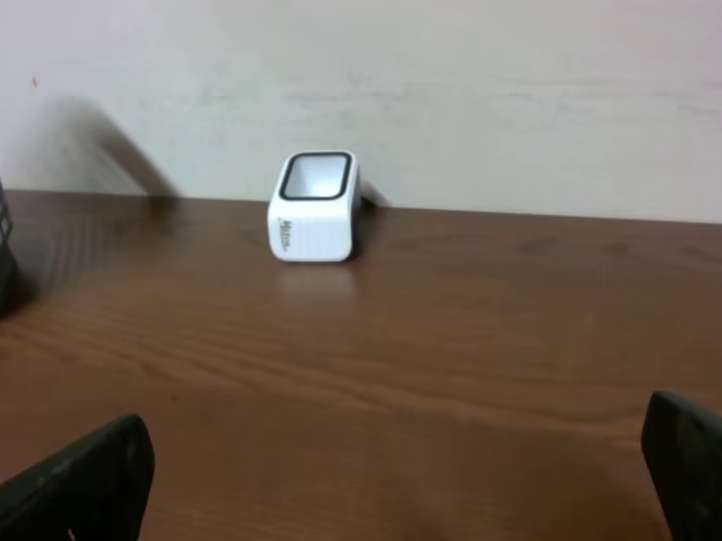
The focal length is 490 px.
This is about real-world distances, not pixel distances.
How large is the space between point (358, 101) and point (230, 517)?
0.47 m

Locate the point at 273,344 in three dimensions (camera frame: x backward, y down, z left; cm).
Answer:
(-41.0, 6.2, 7.2)

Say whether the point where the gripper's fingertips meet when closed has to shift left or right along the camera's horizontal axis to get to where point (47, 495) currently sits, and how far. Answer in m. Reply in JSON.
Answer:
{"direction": "left", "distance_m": 0.047}

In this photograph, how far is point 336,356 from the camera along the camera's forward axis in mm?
390

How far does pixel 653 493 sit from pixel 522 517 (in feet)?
0.25

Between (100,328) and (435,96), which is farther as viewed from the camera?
(435,96)

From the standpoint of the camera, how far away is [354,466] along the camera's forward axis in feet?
0.98

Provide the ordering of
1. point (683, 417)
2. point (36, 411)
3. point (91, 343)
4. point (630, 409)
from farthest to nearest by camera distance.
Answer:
point (91, 343) > point (36, 411) > point (630, 409) > point (683, 417)

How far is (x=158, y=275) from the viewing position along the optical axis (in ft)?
1.72

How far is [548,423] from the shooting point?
12.40 inches

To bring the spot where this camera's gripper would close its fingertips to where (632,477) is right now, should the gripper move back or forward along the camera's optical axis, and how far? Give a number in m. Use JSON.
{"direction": "forward", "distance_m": 0.180}

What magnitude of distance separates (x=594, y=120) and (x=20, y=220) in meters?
0.75

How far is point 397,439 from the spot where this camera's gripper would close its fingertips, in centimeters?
23.1

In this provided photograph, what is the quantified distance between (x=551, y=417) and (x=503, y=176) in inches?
13.45

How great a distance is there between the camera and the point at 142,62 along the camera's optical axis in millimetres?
640

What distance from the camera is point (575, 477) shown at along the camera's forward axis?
278mm

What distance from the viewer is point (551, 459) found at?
0.953 feet

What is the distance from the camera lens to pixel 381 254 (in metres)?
0.53

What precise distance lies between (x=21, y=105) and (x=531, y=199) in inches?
28.84

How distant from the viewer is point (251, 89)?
0.62 metres

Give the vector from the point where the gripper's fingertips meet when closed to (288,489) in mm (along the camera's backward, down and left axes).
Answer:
(-193, 94, 47)

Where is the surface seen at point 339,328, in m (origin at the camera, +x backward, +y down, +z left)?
(-0.422, 0.050, 0.018)

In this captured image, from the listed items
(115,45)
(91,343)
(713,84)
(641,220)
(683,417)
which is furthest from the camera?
(115,45)

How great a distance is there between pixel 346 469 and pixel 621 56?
1.574 feet

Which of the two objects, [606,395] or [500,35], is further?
[500,35]

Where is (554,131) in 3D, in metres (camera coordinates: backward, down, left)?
(-0.541, -0.158, -0.219)

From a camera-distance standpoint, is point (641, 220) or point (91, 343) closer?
point (91, 343)
